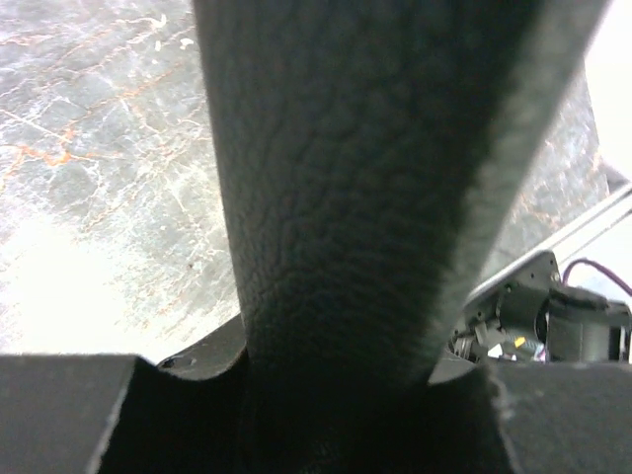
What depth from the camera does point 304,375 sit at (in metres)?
0.072

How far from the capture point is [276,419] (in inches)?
3.23

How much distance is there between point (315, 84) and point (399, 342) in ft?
0.131

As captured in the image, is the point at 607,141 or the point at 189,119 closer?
the point at 189,119

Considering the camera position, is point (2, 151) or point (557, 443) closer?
point (557, 443)

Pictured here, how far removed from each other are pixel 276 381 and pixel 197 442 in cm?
2.5

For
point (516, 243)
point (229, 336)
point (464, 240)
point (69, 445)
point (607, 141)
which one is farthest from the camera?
point (607, 141)

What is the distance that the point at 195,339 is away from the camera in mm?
344

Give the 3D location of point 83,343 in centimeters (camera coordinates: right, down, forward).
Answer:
(-19.1, 8.4, 30.7)

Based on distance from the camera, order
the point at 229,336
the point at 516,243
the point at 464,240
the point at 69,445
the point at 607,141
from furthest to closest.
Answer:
the point at 607,141
the point at 516,243
the point at 229,336
the point at 464,240
the point at 69,445

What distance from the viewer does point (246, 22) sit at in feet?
0.146

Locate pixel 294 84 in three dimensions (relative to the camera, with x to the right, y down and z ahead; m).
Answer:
(-0.003, -0.018, 0.045)

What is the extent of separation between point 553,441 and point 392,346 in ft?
0.107

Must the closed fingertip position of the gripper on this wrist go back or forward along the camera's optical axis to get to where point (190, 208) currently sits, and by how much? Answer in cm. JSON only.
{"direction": "forward", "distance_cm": 18.3}

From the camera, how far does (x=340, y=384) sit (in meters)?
0.069

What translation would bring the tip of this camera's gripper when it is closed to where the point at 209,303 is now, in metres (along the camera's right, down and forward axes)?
(-0.099, 0.040, 0.197)

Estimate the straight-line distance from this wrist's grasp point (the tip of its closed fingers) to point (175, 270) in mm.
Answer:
221

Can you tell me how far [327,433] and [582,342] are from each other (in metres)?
0.387

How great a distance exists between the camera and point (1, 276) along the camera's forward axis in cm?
28.1

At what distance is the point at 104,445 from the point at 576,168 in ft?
2.104

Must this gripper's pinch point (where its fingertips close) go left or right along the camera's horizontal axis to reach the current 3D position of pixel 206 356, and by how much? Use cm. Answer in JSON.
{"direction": "left", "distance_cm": 2.1}

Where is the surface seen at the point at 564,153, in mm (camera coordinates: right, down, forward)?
(332, -116, 525)

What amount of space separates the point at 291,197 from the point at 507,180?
27 mm

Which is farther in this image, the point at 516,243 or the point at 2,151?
the point at 516,243

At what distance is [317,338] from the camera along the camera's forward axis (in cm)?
6.6

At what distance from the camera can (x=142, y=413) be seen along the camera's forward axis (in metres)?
0.036

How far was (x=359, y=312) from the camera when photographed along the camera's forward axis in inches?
2.33
